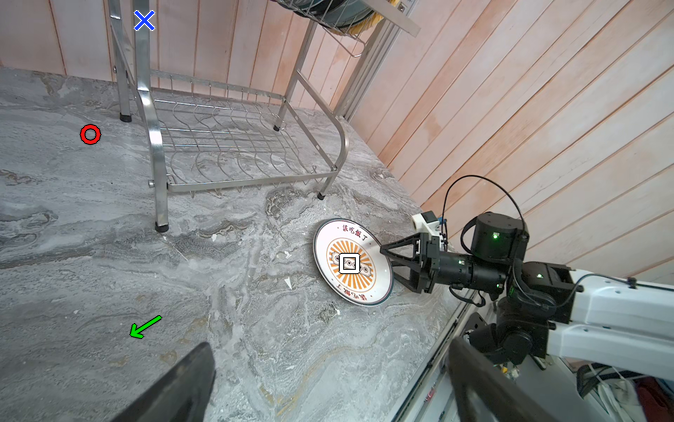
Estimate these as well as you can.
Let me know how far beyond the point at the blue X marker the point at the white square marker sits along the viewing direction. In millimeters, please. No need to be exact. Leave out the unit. 244
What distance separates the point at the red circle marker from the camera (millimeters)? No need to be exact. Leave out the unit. 368
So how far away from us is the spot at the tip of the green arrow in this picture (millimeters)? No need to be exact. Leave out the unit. 253
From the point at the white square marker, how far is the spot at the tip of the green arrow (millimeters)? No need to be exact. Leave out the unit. 331
